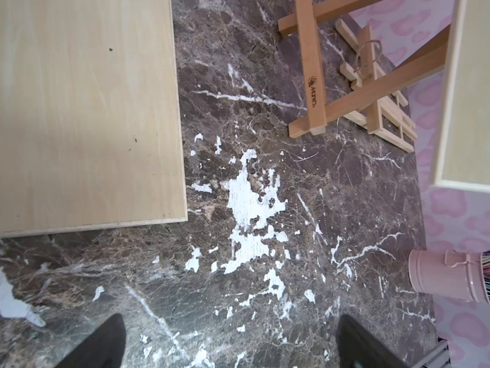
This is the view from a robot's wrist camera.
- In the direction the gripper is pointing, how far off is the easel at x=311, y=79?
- about 0.256 meters
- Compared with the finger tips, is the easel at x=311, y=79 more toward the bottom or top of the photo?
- top
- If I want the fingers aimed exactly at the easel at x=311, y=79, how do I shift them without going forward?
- 0.104 meters right, then 0.087 meters up
